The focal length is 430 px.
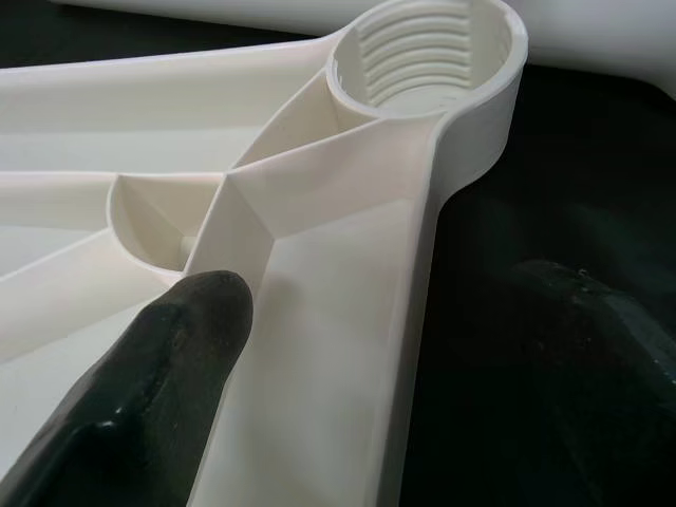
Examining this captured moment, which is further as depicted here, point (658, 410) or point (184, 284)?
point (184, 284)

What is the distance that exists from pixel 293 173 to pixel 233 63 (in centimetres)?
5.4

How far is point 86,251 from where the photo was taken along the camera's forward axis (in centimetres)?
11.6

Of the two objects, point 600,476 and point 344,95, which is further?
point 344,95

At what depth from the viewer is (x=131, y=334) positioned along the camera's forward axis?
0.219 feet

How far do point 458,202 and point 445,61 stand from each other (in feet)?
0.142

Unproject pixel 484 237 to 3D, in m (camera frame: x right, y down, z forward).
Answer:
(0.038, -0.004, 0.116)

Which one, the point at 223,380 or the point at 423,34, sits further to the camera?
the point at 423,34

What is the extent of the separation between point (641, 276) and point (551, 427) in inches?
1.69

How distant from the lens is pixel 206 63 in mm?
145

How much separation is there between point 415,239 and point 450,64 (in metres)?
0.066

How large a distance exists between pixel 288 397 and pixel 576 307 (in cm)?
6.0

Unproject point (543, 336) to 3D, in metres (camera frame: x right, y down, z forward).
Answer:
(0.039, 0.016, 0.082)

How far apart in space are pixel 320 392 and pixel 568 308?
2.03 inches

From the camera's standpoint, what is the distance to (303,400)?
9.1 centimetres

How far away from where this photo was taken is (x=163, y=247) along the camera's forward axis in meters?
0.127

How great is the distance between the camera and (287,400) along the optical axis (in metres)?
0.092

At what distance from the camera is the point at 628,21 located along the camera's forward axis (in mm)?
108

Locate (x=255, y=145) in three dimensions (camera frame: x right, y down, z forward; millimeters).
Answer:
(-26, -31, 125)

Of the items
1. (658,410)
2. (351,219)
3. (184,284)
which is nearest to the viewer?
(658,410)

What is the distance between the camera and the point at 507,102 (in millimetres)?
105

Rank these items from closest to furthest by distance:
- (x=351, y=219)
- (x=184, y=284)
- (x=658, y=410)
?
(x=658, y=410), (x=184, y=284), (x=351, y=219)

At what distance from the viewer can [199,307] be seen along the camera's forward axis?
74 millimetres
